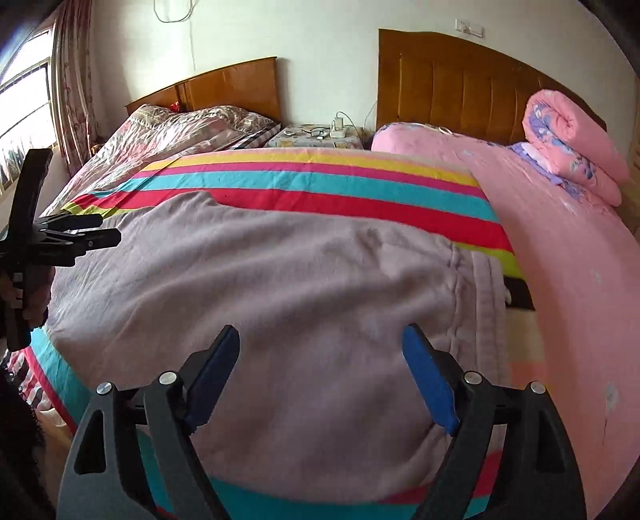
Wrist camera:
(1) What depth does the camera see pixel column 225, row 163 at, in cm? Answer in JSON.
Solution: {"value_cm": 44.4}
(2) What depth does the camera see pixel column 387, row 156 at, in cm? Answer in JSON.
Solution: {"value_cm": 43.0}
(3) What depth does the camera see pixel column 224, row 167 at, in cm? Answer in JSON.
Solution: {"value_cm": 42.8}
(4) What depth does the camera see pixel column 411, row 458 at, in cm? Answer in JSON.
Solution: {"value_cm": 9.9}
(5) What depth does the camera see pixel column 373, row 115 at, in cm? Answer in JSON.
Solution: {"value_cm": 129.4}
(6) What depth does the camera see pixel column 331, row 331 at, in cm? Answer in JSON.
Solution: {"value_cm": 16.4}
